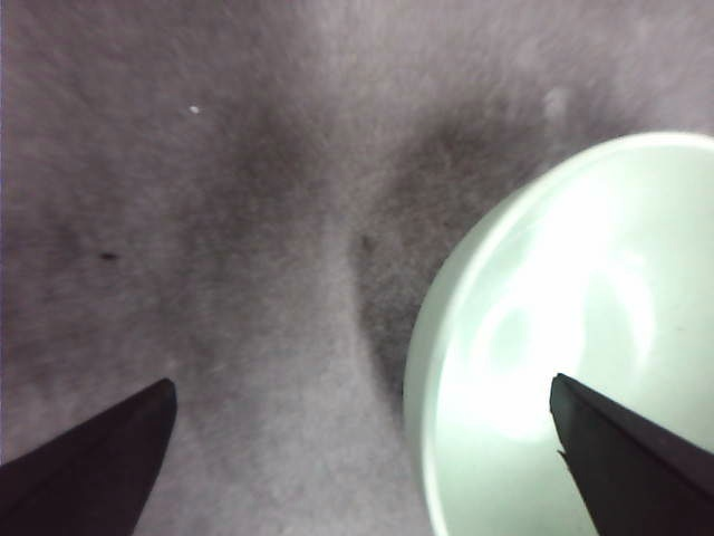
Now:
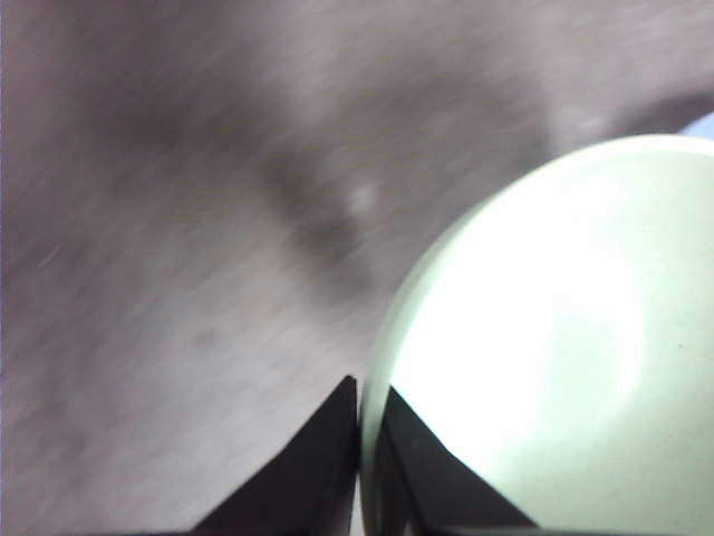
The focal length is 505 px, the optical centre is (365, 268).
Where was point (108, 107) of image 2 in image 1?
out of view
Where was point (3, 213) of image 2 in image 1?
[145, 45]
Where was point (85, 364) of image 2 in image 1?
[223, 257]
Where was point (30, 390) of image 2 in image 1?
[151, 280]
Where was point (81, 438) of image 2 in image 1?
[207, 352]
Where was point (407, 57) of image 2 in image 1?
out of view
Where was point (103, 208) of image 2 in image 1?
[266, 60]
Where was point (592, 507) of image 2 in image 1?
out of view
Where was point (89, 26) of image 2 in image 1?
out of view
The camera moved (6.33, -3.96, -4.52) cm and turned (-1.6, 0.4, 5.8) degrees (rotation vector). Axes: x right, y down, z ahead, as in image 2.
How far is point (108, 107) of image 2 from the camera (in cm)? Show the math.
In image 1: out of view, so can't triangulate
Estimated depth ≈ 19.3 cm
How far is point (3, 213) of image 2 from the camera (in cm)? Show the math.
In image 1: (145, 45)
Lens distortion: small
With the camera's turn undone = (145, 45) rotated by (1.6, -0.4, -5.8) degrees = (116, 51)
Disparity in y = 51 - 213 = -162 px
Pixels from centre = 51 - 268 = -217 px
Depth = (focal length * move down - pixels from centre * move ahead) / disparity = (505 * (-3.96) - (-217) * (-4.52)) / (-162) = (-1999.8 - 980.84) / (-162) = -2980.64 / (-162) = 18.4 cm
